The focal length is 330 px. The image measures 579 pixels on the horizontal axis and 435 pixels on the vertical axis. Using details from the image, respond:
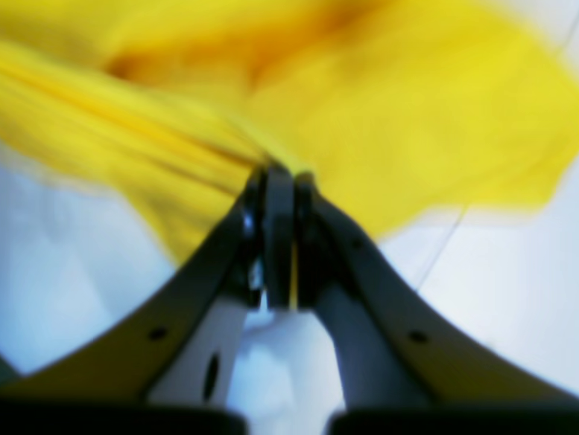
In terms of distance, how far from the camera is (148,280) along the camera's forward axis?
25.1cm

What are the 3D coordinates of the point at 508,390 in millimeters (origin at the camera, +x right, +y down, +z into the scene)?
(32, 25, 48)

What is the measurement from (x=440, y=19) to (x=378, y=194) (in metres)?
0.09

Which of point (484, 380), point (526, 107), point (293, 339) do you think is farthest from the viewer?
point (293, 339)

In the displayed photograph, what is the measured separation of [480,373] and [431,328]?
1.1 cm

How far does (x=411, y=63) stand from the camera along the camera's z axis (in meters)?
0.17

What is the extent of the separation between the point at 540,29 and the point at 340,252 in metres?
0.18

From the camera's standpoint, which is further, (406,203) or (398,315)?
(406,203)

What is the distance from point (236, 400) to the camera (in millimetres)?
238

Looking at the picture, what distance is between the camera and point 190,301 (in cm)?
6.6

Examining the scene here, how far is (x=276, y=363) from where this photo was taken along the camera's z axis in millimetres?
228

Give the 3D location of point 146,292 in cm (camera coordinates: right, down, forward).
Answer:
(-11.0, 5.7, 25.2)

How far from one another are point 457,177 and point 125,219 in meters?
0.23

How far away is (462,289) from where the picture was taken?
0.632ft

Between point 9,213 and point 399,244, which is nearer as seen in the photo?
point 399,244

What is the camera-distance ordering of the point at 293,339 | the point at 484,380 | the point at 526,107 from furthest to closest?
the point at 293,339 → the point at 526,107 → the point at 484,380

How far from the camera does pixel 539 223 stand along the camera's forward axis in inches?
7.09

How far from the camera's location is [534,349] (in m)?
0.18

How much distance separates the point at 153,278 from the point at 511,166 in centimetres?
24.1

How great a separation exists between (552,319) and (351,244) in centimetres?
17.2

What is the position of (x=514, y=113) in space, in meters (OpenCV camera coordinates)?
(0.110, -0.051, 0.161)

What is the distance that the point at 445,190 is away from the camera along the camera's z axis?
174mm
